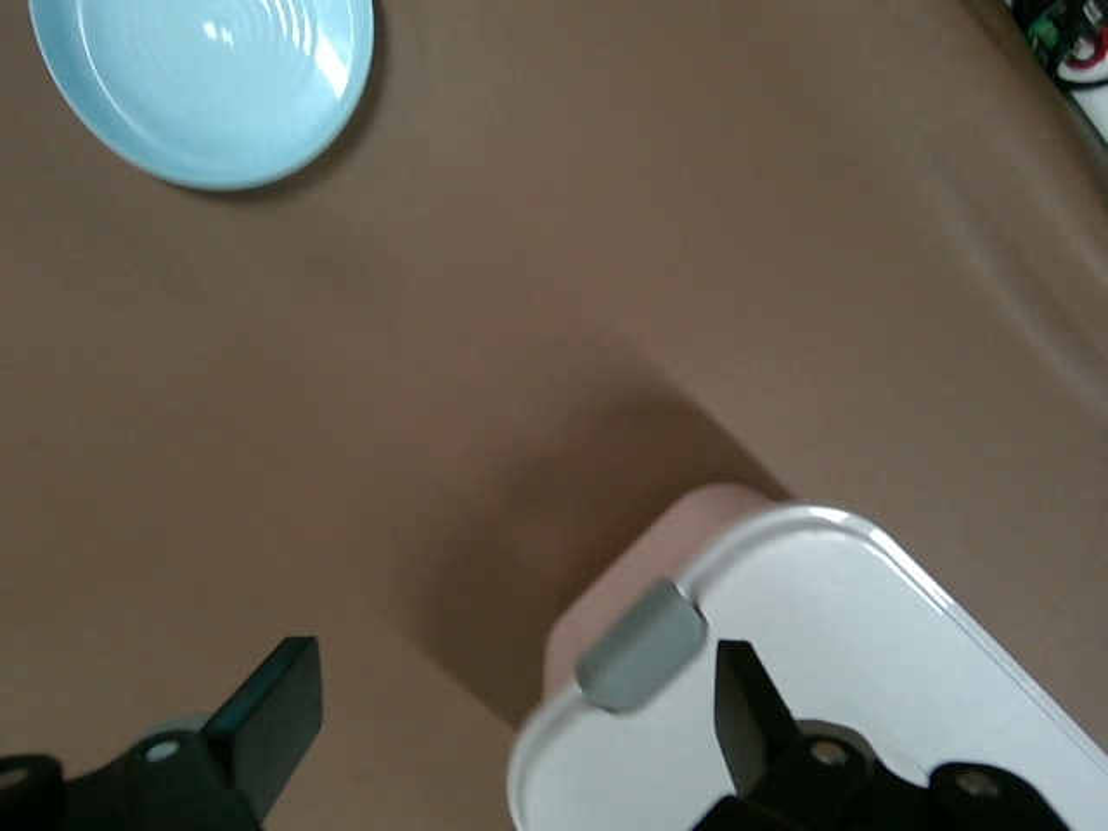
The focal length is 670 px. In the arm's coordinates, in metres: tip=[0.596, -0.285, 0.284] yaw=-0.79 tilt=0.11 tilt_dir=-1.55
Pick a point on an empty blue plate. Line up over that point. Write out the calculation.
Empty blue plate: pixel (210, 78)
Spot straight below the gripper: (509, 446)
Offset right in the picture ≈ -0.168 m
Offset up in the picture ≈ 0.227 m
Picture right, in the arm's axes = (cos(yaw), sin(yaw)) = (cos(-0.79), sin(-0.79)) = (0.704, -0.710)
Picture up, in the arm's axes = (-sin(yaw), cos(yaw)) = (0.710, 0.704)
Move = offset right × picture right + offset up × picture up = -0.168 × (0.704, -0.710) + 0.227 × (0.710, 0.704) = (0.043, 0.279) m
Goal = tip + move = (0.596, -0.285) + (0.043, 0.279) = (0.639, -0.006) m
Distance to move = √(0.043² + 0.279²) = 0.282 m
Lined up before the move (within 0.02 m)? 0.282 ≥ 0.02, so no
